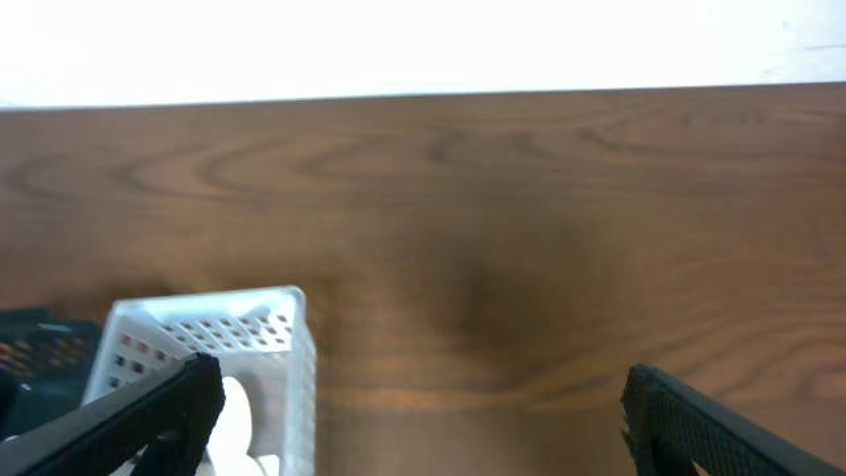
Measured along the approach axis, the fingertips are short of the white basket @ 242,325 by 18.2 cm.
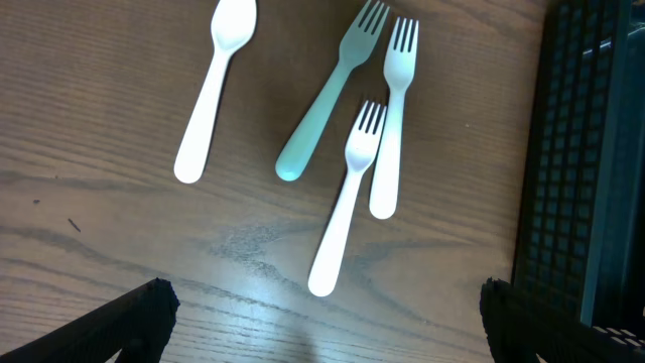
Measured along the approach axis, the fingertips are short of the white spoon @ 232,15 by 21.8 cm.
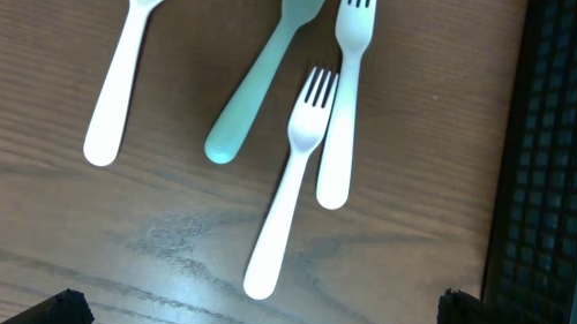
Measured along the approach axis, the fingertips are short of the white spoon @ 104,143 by 16.3 cm.
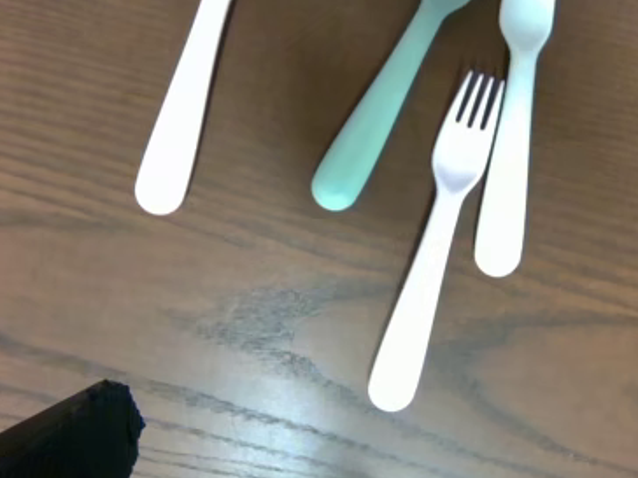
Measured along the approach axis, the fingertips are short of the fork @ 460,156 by 18.0 cm.
